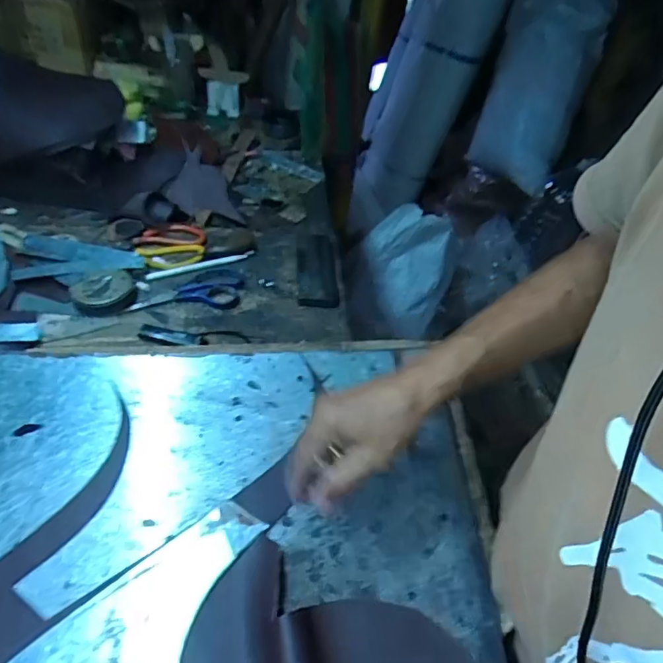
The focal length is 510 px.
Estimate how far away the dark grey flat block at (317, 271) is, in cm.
75.0
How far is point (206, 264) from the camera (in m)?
0.737
